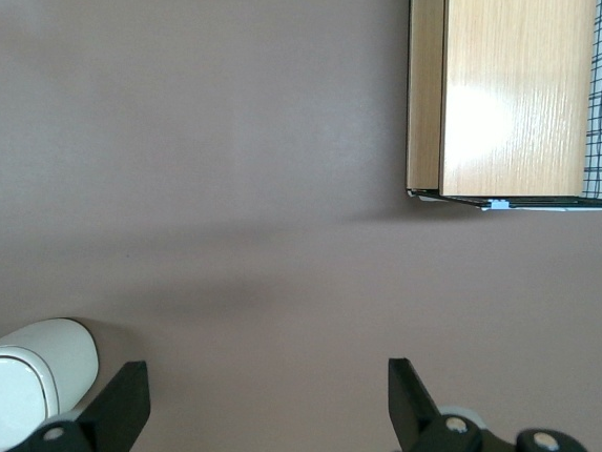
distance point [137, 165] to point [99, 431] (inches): 21
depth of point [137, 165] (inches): 24
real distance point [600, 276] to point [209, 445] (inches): 26
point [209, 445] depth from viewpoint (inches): 26
